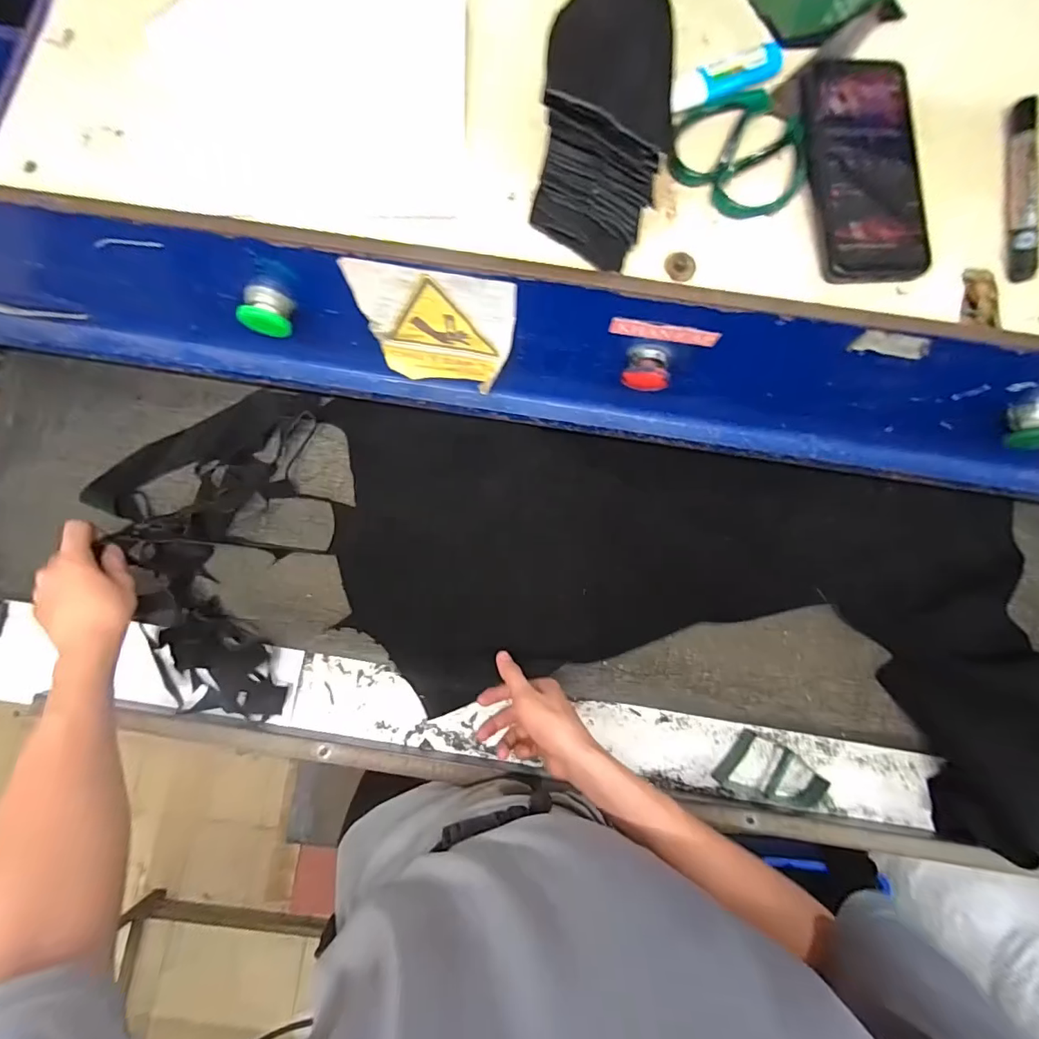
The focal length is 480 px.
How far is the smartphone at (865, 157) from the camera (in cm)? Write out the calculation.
Edge pixels: (847, 59), (878, 283)
Real size across the line of sight ≈ 15.9 cm
Size in pixels = √((878 − 847)² + (283 − 59)²) = 226 px
Depth = focal length × real size / size in pixels = 480 × 15.9 / 226 = 33.8 cm
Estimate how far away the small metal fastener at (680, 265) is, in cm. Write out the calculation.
Edge pixels: (663, 266), (696, 266)
Real size across the line of sight ≈ 2.3 cm
Size in pixels = 696 − 663 = 33 px
Depth = focal length × real size / size in pixels = 480 × 2.3 / 33 = 33.5 cm
